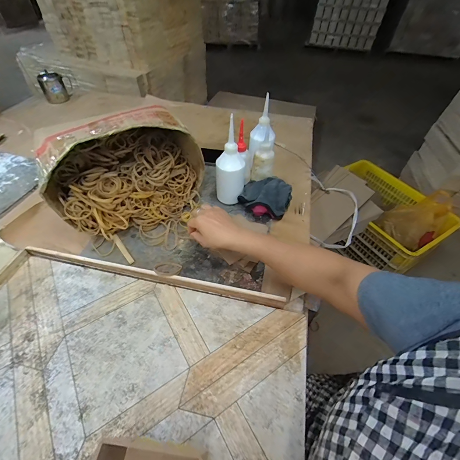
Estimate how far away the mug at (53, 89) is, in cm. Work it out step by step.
Edge pixels: (45, 69), (61, 103)
Actual span ≈ 15.5 cm
Span in the image = √((61 − 45)² + (103 − 69)²) = 38 px
Focal length ≈ 240 px
Distance from the camera = focal length × actual span ÷ span in the image = 240 × 15.5 ÷ 38 = 97.9 cm
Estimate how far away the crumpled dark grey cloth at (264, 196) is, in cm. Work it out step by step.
Edge pixels: (237, 198), (291, 198)
Actual span ≈ 13.7 cm
Span in the image = 291 − 237 = 54 px
Distance from the camera = focal length × actual span ÷ span in the image = 240 × 13.7 ÷ 54 = 60.9 cm
